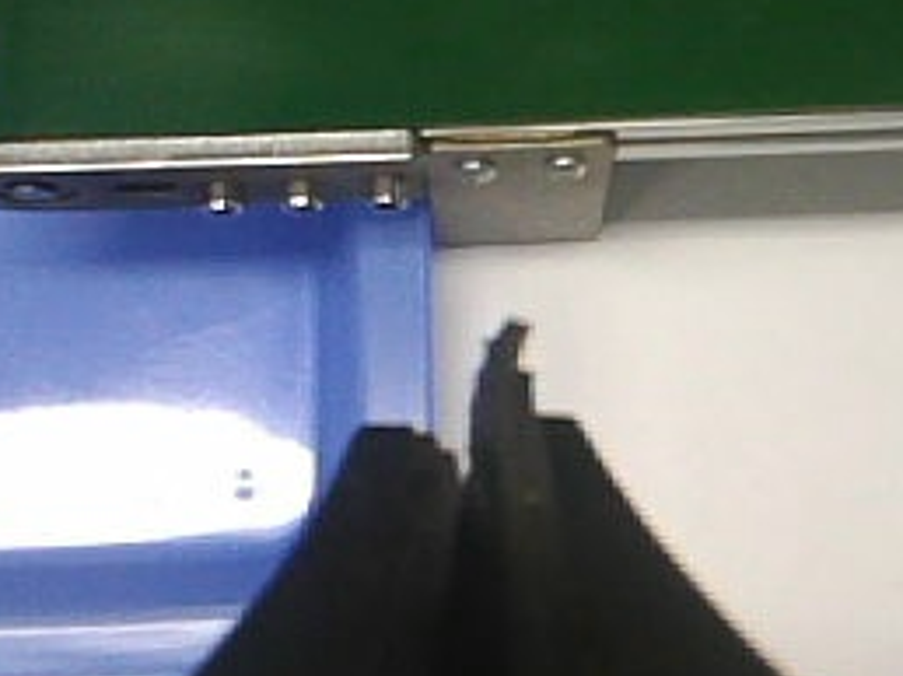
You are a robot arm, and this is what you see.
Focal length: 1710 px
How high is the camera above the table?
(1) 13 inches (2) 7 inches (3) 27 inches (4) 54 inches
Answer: (1) 13 inches
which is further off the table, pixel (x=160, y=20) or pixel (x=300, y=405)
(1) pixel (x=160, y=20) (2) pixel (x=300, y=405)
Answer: (1) pixel (x=160, y=20)
